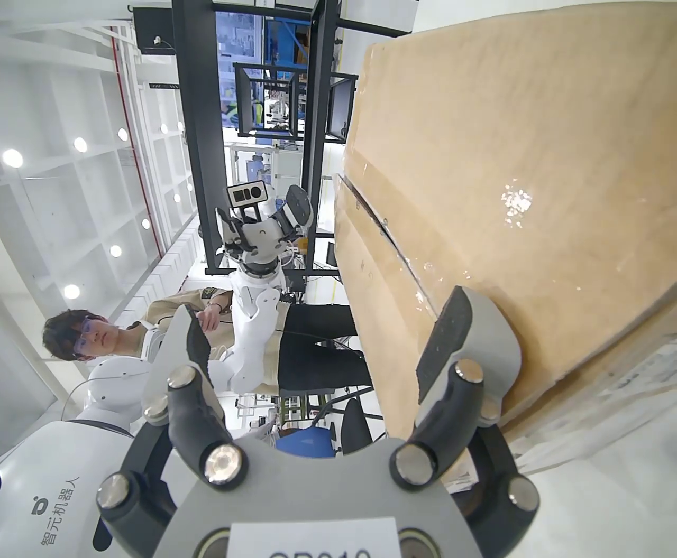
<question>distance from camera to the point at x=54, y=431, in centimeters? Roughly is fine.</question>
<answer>34 cm</answer>
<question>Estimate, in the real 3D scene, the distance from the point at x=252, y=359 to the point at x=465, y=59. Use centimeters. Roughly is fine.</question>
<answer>62 cm</answer>
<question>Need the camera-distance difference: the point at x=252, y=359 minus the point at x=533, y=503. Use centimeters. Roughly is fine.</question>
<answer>54 cm</answer>
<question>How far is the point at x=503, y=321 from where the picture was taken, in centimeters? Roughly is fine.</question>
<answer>8 cm</answer>
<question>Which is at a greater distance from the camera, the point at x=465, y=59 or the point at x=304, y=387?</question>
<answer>the point at x=304, y=387</answer>
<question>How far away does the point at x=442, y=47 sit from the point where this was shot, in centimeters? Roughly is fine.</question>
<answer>12 cm</answer>
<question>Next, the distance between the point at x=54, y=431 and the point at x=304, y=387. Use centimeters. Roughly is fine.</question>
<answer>72 cm</answer>
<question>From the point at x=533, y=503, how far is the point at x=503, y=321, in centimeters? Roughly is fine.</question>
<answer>5 cm</answer>
